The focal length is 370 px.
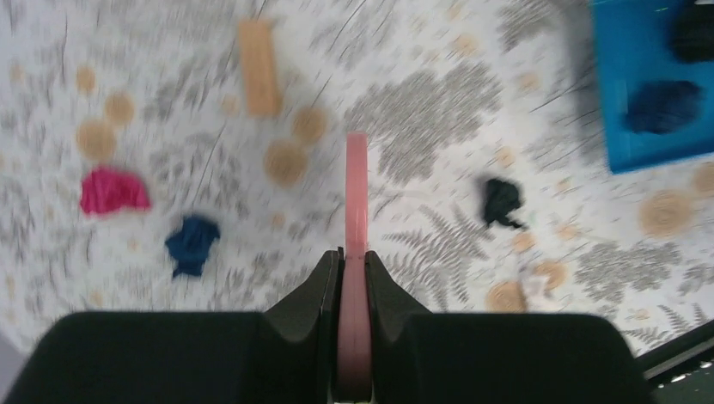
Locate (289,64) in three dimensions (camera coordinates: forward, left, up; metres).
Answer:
(0.311, 0.057, 0.116)

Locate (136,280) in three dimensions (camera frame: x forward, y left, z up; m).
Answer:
(0.373, 0.225, -0.080)

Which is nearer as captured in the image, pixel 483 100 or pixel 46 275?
pixel 483 100

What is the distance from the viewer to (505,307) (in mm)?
338

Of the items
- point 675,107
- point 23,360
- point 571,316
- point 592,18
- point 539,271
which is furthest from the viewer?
point 23,360

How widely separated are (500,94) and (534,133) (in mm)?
43

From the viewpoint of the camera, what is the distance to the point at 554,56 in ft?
0.947

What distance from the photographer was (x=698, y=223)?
305 mm

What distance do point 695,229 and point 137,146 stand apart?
49.6 centimetres

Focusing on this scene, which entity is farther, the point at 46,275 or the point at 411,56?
the point at 46,275

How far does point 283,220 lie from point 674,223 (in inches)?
13.32

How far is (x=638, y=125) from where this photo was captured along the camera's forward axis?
10.30 inches

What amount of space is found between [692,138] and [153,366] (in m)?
0.346

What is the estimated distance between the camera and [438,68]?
0.984ft

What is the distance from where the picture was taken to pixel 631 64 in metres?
0.257

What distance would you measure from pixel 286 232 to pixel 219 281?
88 mm

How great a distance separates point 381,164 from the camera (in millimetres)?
322

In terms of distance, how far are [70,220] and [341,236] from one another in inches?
10.79

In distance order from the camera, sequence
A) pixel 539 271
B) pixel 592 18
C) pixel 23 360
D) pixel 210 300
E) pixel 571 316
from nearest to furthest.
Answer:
pixel 571 316, pixel 592 18, pixel 539 271, pixel 210 300, pixel 23 360

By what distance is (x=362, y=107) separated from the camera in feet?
1.027

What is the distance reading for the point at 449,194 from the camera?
0.321 metres

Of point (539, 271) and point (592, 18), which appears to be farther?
point (539, 271)

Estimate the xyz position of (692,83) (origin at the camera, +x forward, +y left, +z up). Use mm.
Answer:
(244, -223, 79)
